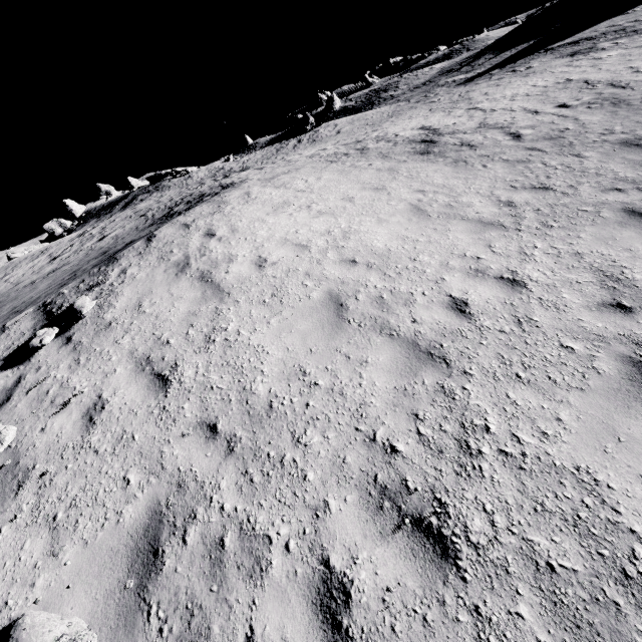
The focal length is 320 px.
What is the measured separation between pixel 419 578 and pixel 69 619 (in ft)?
10.8

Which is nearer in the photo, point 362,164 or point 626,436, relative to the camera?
point 626,436

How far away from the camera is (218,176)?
29531 millimetres

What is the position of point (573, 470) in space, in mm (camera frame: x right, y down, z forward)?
(2488, 1479, 3166)

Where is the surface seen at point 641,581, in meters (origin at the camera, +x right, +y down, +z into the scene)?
(2.50, 2.03, 2.51)

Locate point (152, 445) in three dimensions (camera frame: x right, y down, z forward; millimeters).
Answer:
(-2235, 1661, 4270)

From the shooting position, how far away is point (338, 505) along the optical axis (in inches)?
132

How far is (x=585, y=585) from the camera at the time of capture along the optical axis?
2.57m

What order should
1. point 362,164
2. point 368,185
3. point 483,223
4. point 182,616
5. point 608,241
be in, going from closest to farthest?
point 182,616 → point 608,241 → point 483,223 → point 368,185 → point 362,164

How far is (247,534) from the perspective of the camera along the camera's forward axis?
10.9 ft

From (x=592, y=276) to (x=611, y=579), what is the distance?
4221 mm

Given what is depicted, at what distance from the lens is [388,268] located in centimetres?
623

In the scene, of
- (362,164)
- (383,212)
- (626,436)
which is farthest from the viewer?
(362,164)

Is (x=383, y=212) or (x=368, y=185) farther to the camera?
(x=368, y=185)

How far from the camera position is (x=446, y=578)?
109 inches

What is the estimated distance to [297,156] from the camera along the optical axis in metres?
23.2

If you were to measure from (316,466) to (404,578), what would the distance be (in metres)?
1.30

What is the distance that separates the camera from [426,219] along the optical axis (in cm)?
762

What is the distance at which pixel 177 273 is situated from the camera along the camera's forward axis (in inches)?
295

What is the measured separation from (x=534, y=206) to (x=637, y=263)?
2.71m

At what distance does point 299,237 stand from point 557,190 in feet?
20.1

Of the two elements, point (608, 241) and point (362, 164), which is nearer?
point (608, 241)

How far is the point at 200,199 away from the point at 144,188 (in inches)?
1055
